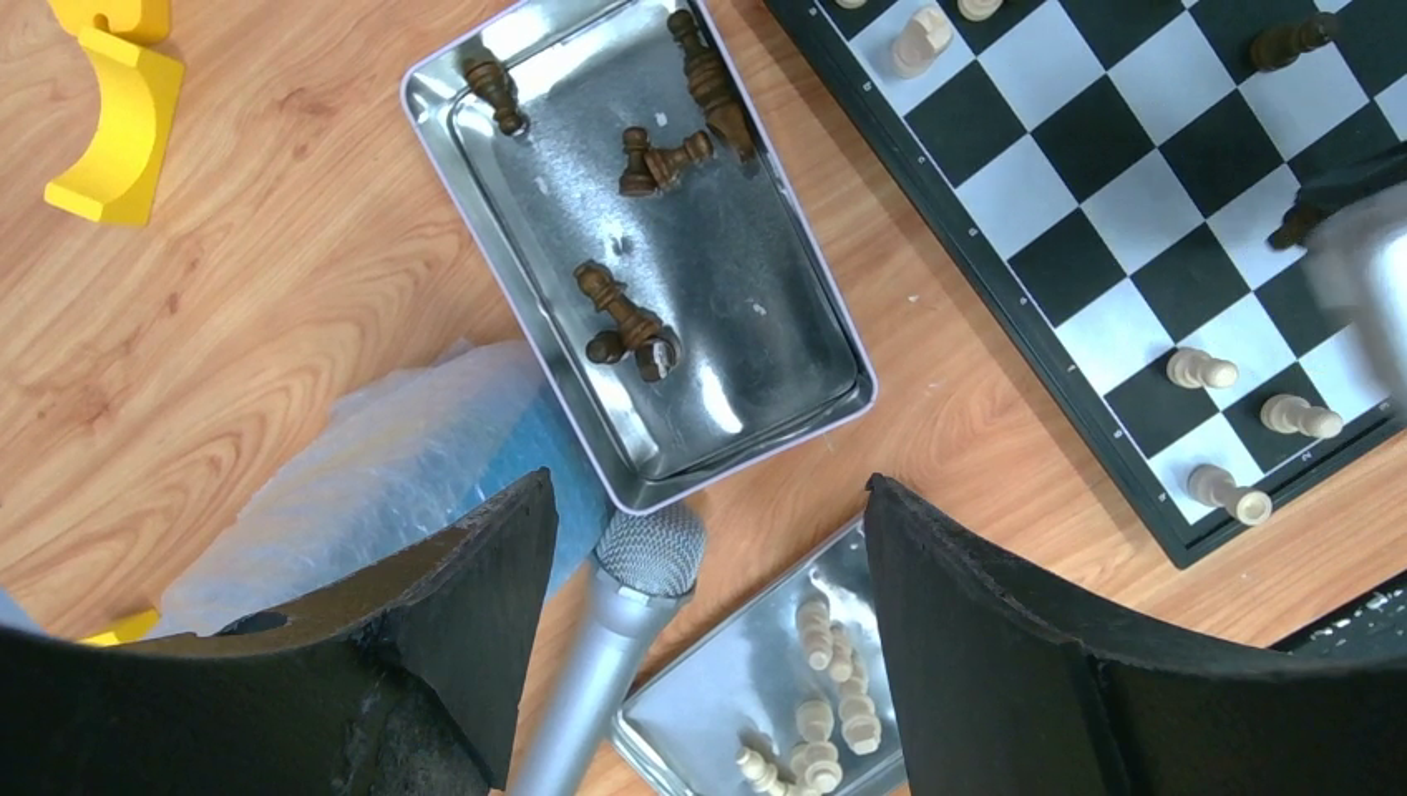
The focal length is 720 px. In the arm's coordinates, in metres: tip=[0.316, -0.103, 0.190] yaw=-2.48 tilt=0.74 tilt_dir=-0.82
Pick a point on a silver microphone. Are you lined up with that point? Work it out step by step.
Silver microphone: pixel (647, 559)
Where the gripper would land if lowered vertically: (742, 383)
Offset right in the picture ≈ -0.036 m
Offset up in the picture ≈ -0.069 m
Picture right, in the arm's axes = (cos(yaw), sin(yaw)) = (cos(-2.48), sin(-2.48)) = (-0.789, -0.614)
Picture up, in the arm's axes = (-sin(yaw), cos(yaw)) = (0.614, -0.789)
Move = offset right · picture right + offset up · picture up = -0.036 · (-0.789, -0.614) + (-0.069) · (0.614, -0.789) = (-0.014, 0.077) m
Goal = tip + move = (0.316, -0.103) + (-0.014, 0.077) = (0.302, -0.026) m
Length of the move = √((-0.014)² + 0.077²) = 0.078 m
Lined up (within 0.02 m)? 0.078 ≥ 0.02, so no
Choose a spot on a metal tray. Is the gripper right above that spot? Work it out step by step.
Metal tray: pixel (710, 249)
Where the gripper would land if lowered vertically: (742, 383)
Offset right in the picture ≈ -0.015 m
Offset up in the picture ≈ 0.059 m
Picture right, in the arm's axes = (cos(yaw), sin(yaw)) = (cos(-2.48), sin(-2.48)) = (-0.789, -0.614)
Picture up, in the arm's axes = (-sin(yaw), cos(yaw)) = (0.614, -0.789)
Move = offset right · picture right + offset up · picture up = -0.015 · (-0.789, -0.614) + 0.059 · (0.614, -0.789) = (0.048, -0.037) m
Goal = tip + move = (0.316, -0.103) + (0.048, -0.037) = (0.364, -0.140) m
Length of the move = √(0.048² + (-0.037)²) = 0.061 m
Lined up (within 0.02 m)? 0.061 ≥ 0.02, so no
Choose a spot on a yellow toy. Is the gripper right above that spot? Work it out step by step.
Yellow toy: pixel (105, 189)
Where the gripper would land if lowered vertically: (742, 383)
Offset right in the picture ≈ -0.275 m
Offset up in the picture ≈ 0.081 m
Picture right, in the arm's axes = (cos(yaw), sin(yaw)) = (cos(-2.48), sin(-2.48)) = (-0.789, -0.614)
Picture up, in the arm's axes = (-sin(yaw), cos(yaw)) = (0.614, -0.789)
Move = offset right · picture right + offset up · picture up = -0.275 · (-0.789, -0.614) + 0.081 · (0.614, -0.789) = (0.267, 0.105) m
Goal = tip + move = (0.316, -0.103) + (0.267, 0.105) = (0.583, 0.002) m
Length of the move = √(0.267² + 0.105²) = 0.287 m
Lined up (within 0.02 m)? 0.287 ≥ 0.02, so no
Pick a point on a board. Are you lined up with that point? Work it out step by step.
Board: pixel (1097, 153)
Where the gripper would land if lowered vertically: (742, 383)
Offset right in the picture ≈ 0.138 m
Offset up in the picture ≈ 0.098 m
Picture right, in the arm's axes = (cos(yaw), sin(yaw)) = (cos(-2.48), sin(-2.48)) = (-0.789, -0.614)
Picture up, in the arm's axes = (-sin(yaw), cos(yaw)) = (0.614, -0.789)
Move = offset right · picture right + offset up · picture up = 0.138 · (-0.789, -0.614) + 0.098 · (0.614, -0.789) = (-0.049, -0.162) m
Goal = tip + move = (0.316, -0.103) + (-0.049, -0.162) = (0.267, -0.265) m
Length of the move = √((-0.049)² + (-0.162)²) = 0.169 m
Lined up (within 0.02 m)? 0.169 ≥ 0.02, so no
